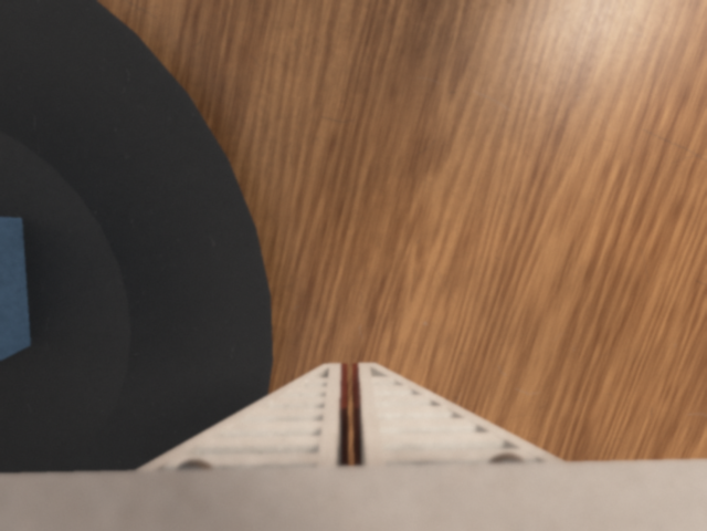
What's the z-distance of the spot at x=488, y=269 from the camera? Use a full sentence. From the viewpoint of this photo, the spot at x=488, y=269 is 178 mm away.
Depth estimate for the spot at x=218, y=104, please. Use a full sentence. The camera depth at the spot at x=218, y=104 is 168 mm.
Is the spot at x=138, y=277 at less than 100 mm from the camera? Answer yes or no. No.
How far is the spot at x=488, y=269 away from the spot at x=218, y=104? Use a full sentence. Measured in 3D, the distance from the spot at x=488, y=269 to the spot at x=218, y=104 is 115 mm.
What's the 3D distance the spot at x=367, y=303 to the spot at x=209, y=370? Use a full sentence. The spot at x=367, y=303 and the spot at x=209, y=370 sit about 62 mm from each other.
